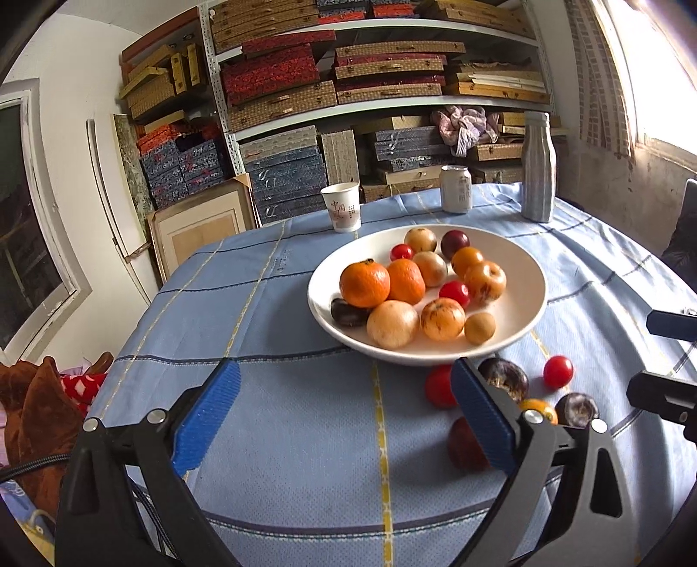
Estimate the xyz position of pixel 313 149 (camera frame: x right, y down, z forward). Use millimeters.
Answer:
(-152, -671, 1181)

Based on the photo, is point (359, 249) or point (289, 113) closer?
point (359, 249)

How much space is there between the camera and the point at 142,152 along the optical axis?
3.610ft

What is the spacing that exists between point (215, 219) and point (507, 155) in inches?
60.20

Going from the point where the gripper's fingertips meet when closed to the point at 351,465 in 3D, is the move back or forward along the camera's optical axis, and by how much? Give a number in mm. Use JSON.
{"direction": "forward", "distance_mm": 22}

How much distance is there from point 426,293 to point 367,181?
122.8cm

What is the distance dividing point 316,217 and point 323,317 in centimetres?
38.3

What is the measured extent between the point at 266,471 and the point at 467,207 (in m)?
0.522

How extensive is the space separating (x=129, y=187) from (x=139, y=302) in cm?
64.6

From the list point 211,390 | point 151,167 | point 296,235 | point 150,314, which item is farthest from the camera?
point 151,167

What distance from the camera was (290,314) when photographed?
31.3cm

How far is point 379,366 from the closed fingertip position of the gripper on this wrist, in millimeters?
103

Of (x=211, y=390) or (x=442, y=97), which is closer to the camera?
(x=211, y=390)

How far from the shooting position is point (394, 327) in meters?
0.211

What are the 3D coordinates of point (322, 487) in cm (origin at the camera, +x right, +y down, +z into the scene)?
(-1.5, 13.2, 14.1)

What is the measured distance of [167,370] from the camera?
25.5 centimetres

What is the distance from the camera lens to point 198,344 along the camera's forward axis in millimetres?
289

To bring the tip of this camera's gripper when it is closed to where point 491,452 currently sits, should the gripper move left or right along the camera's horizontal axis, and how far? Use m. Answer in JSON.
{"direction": "right", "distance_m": 0.048}

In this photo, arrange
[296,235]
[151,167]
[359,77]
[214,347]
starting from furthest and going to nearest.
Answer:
1. [151,167]
2. [359,77]
3. [296,235]
4. [214,347]

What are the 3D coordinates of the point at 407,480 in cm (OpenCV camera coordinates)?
(4.1, 12.3, 13.6)

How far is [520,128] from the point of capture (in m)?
1.016

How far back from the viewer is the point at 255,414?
0.658 feet

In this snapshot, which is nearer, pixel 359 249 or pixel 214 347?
pixel 214 347

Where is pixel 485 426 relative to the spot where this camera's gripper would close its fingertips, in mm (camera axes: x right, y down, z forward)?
(48, 12, -58)

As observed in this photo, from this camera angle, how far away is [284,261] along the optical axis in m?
0.442

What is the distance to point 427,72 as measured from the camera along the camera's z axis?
3.167ft

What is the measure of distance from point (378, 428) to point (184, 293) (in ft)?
1.280
